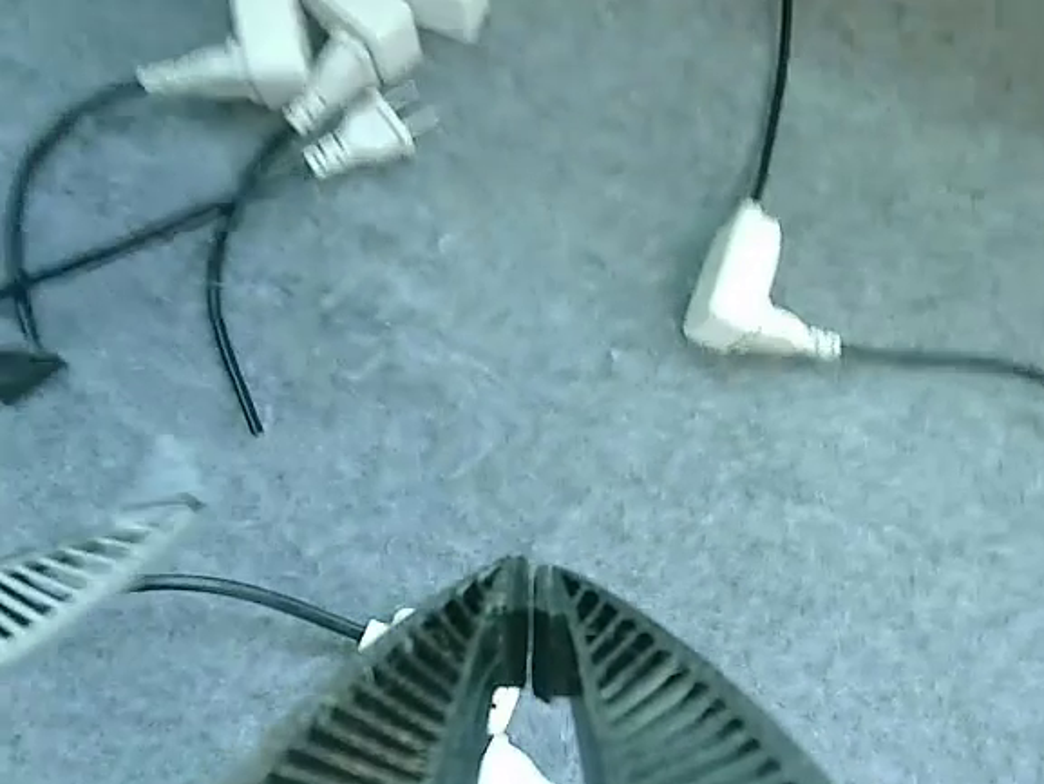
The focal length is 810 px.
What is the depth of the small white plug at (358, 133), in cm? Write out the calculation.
True size ≈ 5.0 cm
Edge pixels: (304, 149), (433, 113)
Size in the image = √((433 − 304)² + (149 − 113)²) = 134 px
Depth = focal length × true size ÷ size in the image = 810 × 5.0 ÷ 134 = 30.2 cm
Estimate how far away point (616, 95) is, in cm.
33.1
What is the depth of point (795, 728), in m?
0.304
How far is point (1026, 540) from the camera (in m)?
0.329
